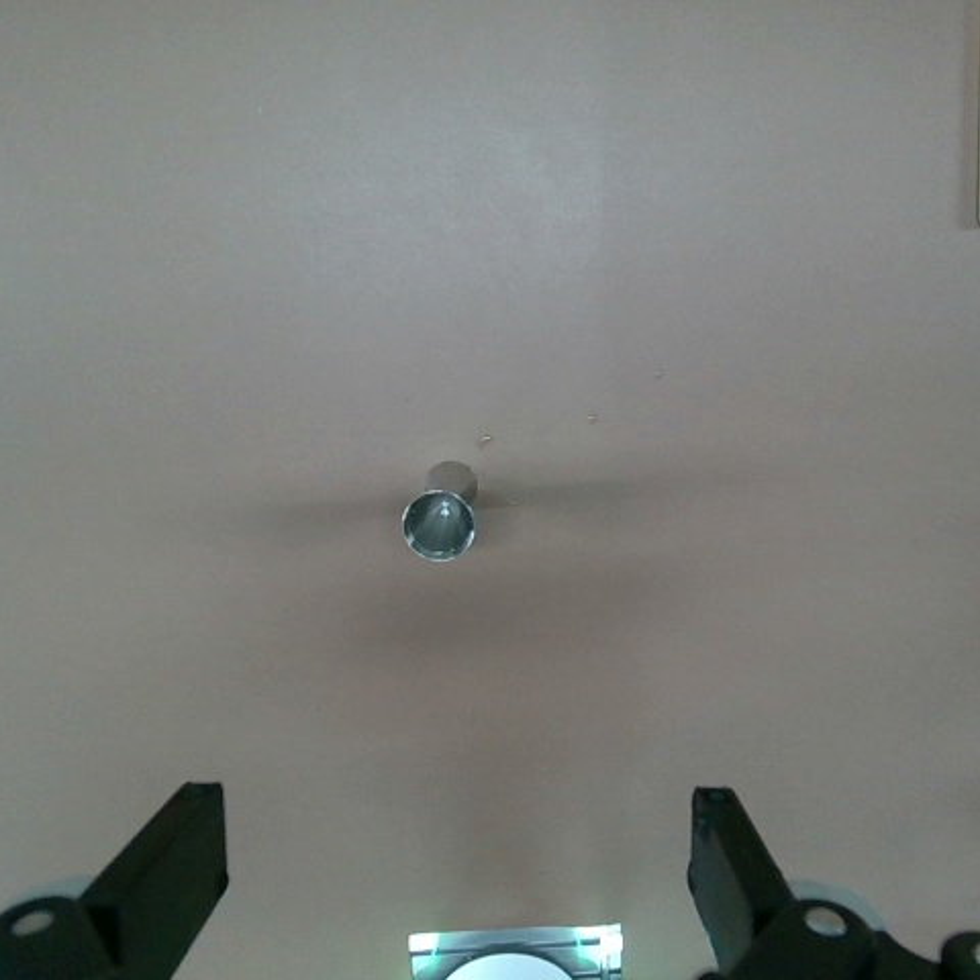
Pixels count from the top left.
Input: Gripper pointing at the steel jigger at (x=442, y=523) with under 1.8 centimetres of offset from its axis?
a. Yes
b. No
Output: b. No
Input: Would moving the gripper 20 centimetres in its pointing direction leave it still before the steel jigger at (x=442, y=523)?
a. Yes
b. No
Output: a. Yes
